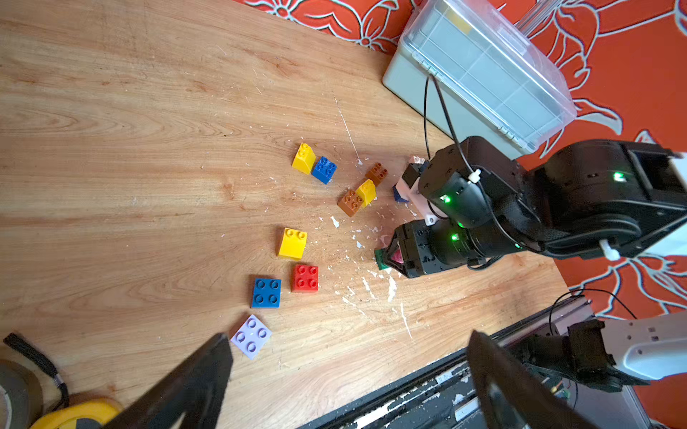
To grasp the lilac brick near column 251, row 336, the gripper must open about 33 mm.
The range from the camera to the lilac brick near column 251, row 336 is 269 mm.
